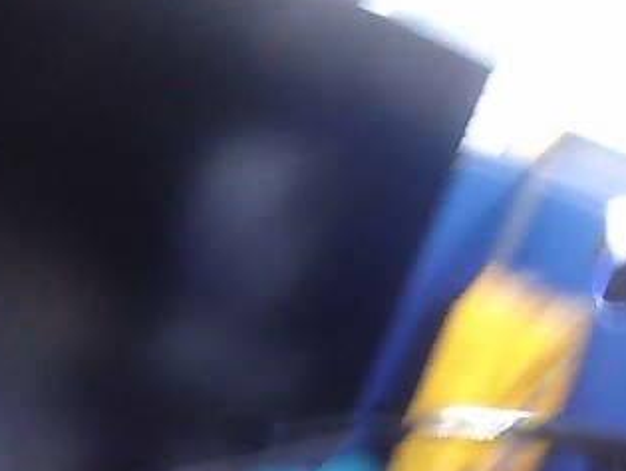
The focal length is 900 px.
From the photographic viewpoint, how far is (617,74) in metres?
2.480

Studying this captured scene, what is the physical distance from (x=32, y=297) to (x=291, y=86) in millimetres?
191

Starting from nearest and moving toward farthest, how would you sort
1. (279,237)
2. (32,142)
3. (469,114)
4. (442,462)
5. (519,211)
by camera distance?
(32,142), (279,237), (469,114), (442,462), (519,211)

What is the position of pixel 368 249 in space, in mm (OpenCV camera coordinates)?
(41, 10, 659)

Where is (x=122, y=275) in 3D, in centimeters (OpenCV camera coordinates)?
(-10.6, 2.2, 49.9)

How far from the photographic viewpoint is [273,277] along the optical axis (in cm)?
59.4

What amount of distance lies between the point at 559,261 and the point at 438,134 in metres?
0.436

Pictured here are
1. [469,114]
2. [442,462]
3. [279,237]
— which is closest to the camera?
[279,237]

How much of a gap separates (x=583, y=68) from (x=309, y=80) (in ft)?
7.010

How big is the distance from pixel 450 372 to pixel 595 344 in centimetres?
17.3

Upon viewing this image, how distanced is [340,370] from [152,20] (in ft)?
1.128

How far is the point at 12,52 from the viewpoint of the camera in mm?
400

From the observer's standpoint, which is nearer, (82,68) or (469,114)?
(82,68)

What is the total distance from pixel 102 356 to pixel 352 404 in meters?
0.280

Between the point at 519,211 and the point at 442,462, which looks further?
the point at 519,211

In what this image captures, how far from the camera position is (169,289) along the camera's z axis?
1.736ft

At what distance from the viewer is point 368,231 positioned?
649 mm

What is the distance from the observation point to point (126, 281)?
1.645ft

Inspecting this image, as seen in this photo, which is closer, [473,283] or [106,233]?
[106,233]

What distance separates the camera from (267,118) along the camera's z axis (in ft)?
1.740

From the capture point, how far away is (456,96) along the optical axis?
66.0cm

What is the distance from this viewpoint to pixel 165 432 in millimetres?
582

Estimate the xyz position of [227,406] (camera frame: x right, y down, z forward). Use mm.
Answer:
(-59, 118, 615)
